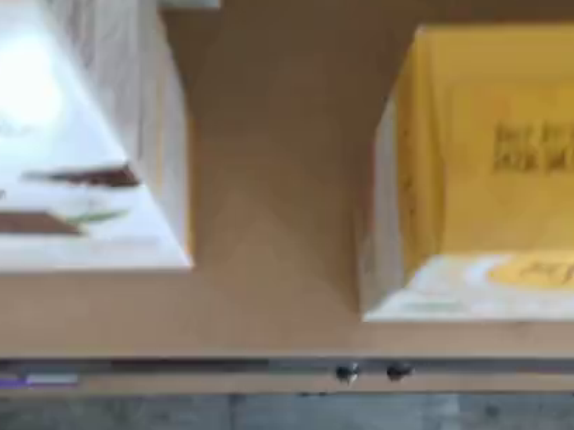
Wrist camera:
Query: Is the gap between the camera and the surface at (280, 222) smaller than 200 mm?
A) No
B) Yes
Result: A
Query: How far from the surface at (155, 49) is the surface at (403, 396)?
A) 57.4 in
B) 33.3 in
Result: B
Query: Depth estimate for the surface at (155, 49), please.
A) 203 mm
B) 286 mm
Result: A
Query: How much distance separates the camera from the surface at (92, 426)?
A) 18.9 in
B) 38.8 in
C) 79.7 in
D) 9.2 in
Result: B
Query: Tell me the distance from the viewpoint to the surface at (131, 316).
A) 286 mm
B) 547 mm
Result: A
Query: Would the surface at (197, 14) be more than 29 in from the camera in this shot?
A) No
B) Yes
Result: A
